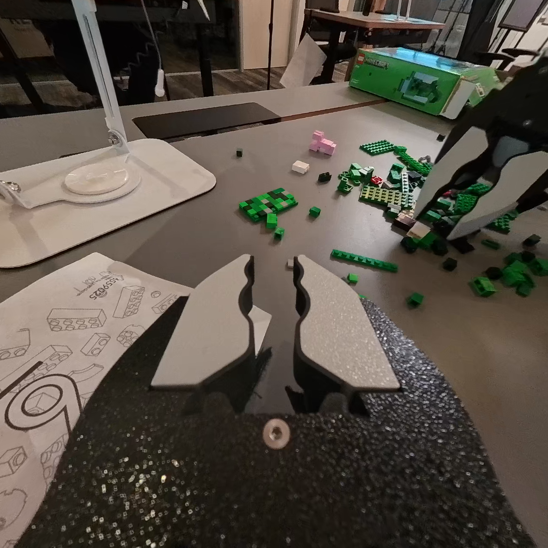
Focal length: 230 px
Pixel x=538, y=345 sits 18.7 centimeters from the camera.
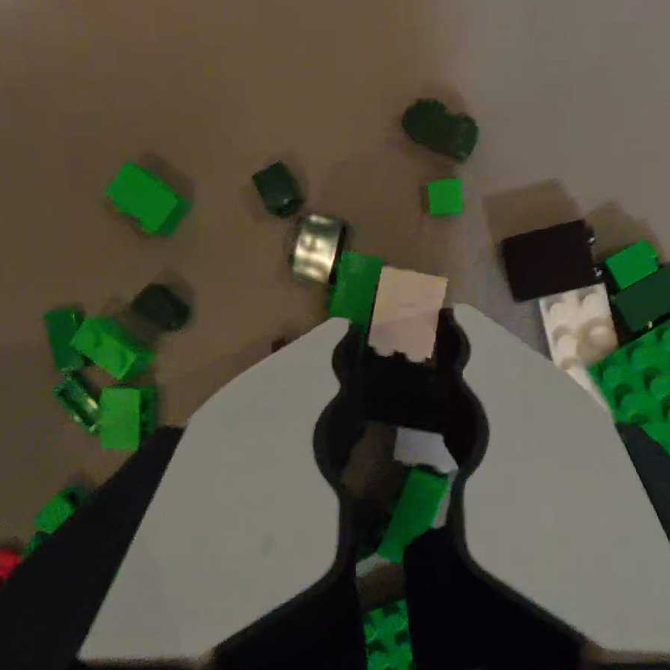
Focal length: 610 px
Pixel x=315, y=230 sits 14.9 centimeters from the camera.
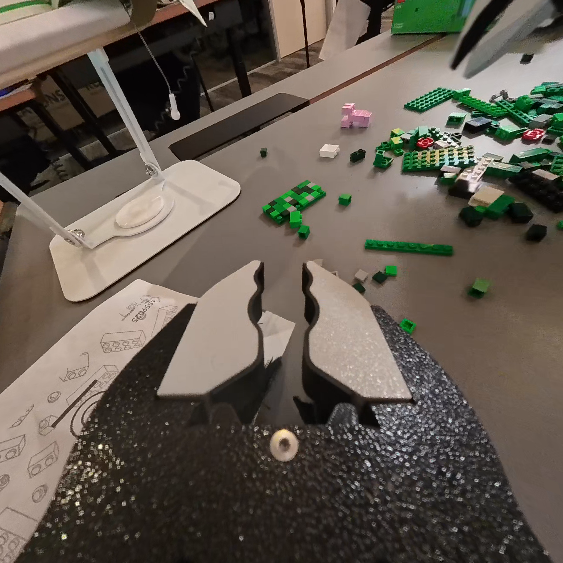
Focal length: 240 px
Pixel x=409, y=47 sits 48.2 centimeters from the camera.
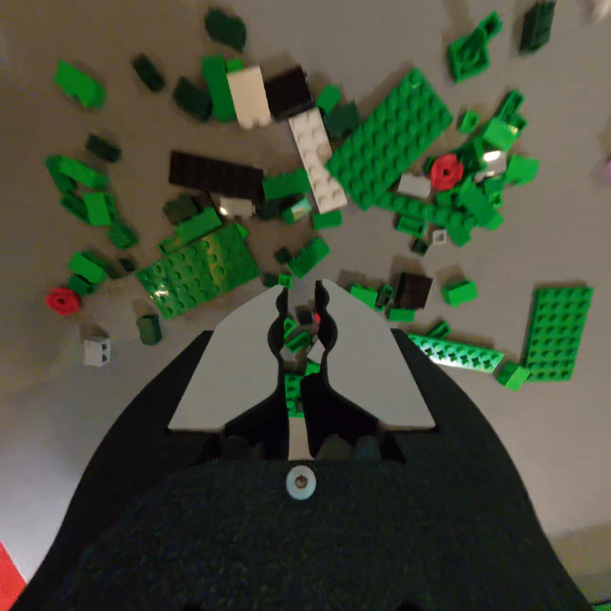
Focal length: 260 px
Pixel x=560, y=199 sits 14.6 centimeters from the camera.
